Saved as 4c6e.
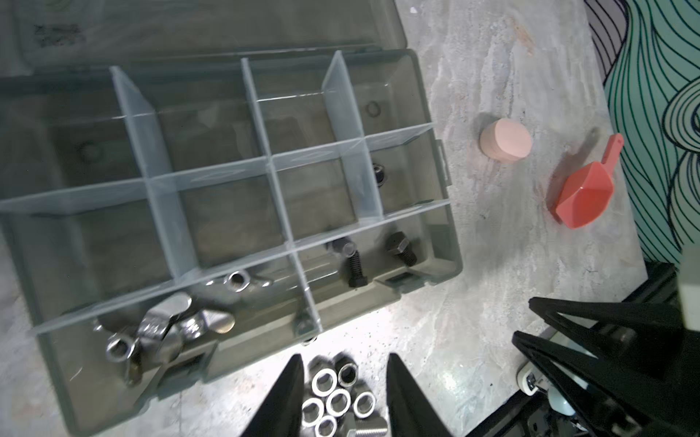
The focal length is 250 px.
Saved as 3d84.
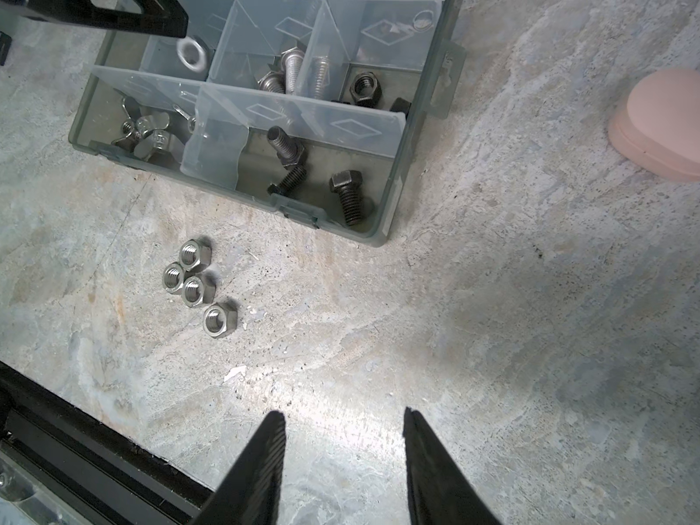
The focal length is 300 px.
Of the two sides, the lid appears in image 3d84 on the right.
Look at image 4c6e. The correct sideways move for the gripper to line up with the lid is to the left.
